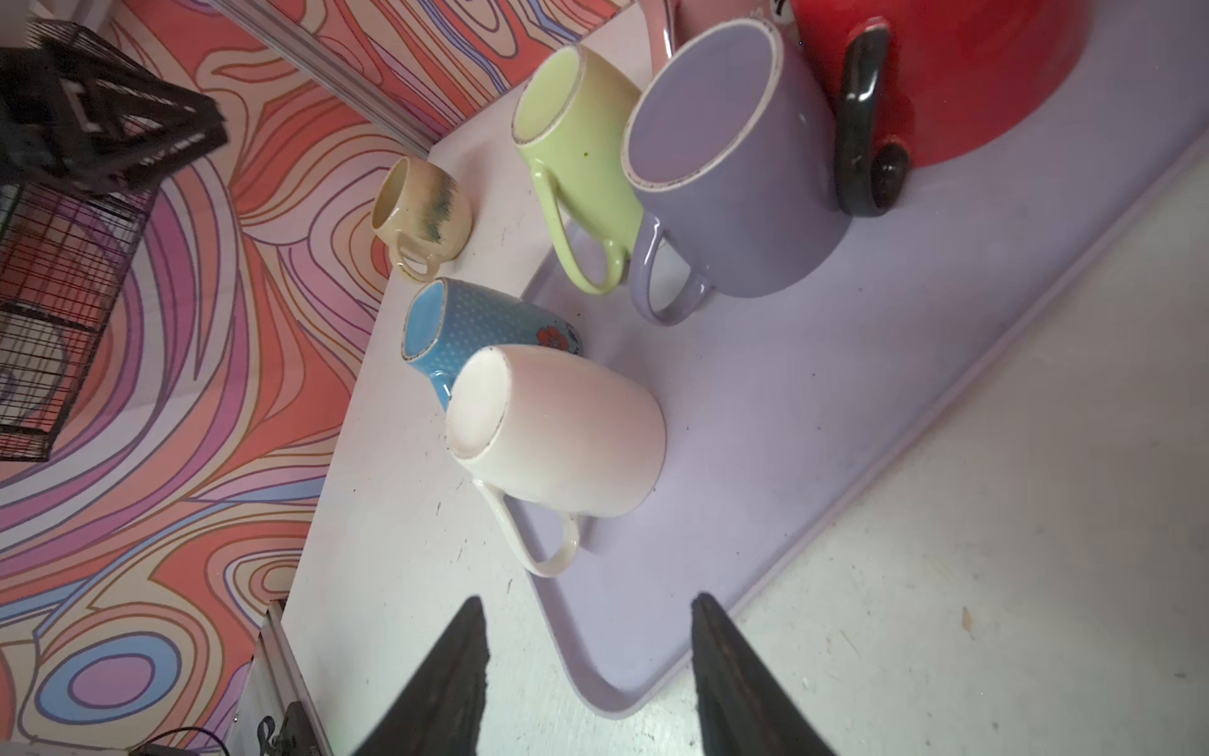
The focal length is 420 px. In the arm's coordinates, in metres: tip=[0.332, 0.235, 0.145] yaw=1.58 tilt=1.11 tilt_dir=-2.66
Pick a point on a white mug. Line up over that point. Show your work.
White mug: pixel (562, 445)
Going straight down, the gripper lands at: (779, 606)
Offset right in the image: about -0.059 m
Offset up in the image: about 0.064 m
Image right, in the arm's axes = (cos(yaw), sin(yaw)) = (cos(1.58), sin(1.58)) = (-0.009, 1.000)
Image up, in the arm's axes = (-sin(yaw), cos(yaw)) = (-1.000, -0.009)
Move = offset right * image right + offset up * image up = -0.059 * (-0.009, 1.000) + 0.064 * (-1.000, -0.009) = (-0.063, -0.060) m
Target = tip + move = (0.332, 0.235) + (-0.063, -0.060) = (0.269, 0.175) m
Length of the move = sqrt((-0.063)^2 + (-0.060)^2) = 0.087 m
Lined up to begin with (within 0.02 m)? 0.087 >= 0.02, so no
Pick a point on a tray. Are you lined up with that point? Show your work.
Tray: pixel (817, 392)
Going straight down, the gripper lands at: (779, 606)
Offset right in the image: about 0.036 m
Offset up in the image: about 0.082 m
Image right, in the arm's axes = (cos(yaw), sin(yaw)) = (cos(1.58), sin(1.58)) = (-0.009, 1.000)
Image up, in the arm's axes = (-sin(yaw), cos(yaw)) = (-1.000, -0.009)
Move = offset right * image right + offset up * image up = 0.036 * (-0.009, 1.000) + 0.082 * (-1.000, -0.009) = (-0.082, 0.035) m
Target = tip + move = (0.332, 0.235) + (-0.082, 0.035) = (0.250, 0.270) m
Length of the move = sqrt((-0.082)^2 + 0.035^2) = 0.089 m
Lined up (within 0.02 m)? 0.089 >= 0.02, so no
